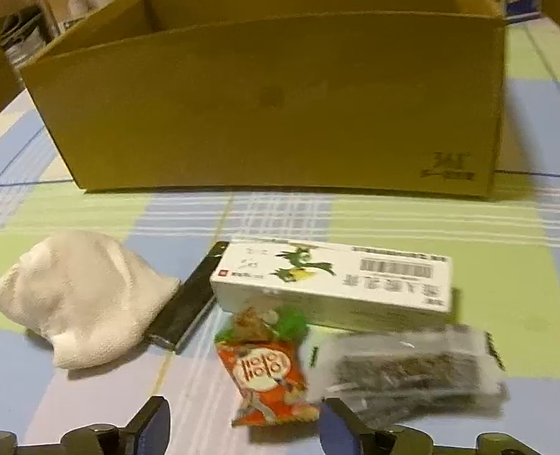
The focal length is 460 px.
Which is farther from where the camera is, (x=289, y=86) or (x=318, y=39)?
(x=289, y=86)

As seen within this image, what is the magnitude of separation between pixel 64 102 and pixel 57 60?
3.7 centimetres

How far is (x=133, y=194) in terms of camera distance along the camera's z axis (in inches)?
14.83

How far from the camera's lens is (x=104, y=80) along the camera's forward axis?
304 millimetres

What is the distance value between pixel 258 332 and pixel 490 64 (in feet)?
0.653

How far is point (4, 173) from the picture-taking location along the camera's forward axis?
45.9 cm

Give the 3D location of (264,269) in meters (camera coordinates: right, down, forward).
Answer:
(-0.008, 0.022, 0.253)

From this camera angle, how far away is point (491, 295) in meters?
0.249

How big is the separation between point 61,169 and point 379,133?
313mm

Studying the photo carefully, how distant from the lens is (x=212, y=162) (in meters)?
0.340

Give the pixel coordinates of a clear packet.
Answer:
[410, 378]

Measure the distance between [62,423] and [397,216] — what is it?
245mm

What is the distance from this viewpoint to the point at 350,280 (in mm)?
238

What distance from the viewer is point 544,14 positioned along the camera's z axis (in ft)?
1.958

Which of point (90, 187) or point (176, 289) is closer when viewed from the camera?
point (176, 289)

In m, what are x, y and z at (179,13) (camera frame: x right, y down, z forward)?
(-0.105, -0.240, 0.473)

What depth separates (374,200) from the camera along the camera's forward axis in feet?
1.067

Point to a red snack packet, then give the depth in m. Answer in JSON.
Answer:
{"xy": [266, 378], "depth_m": 0.209}

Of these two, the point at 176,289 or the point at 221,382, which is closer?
the point at 221,382
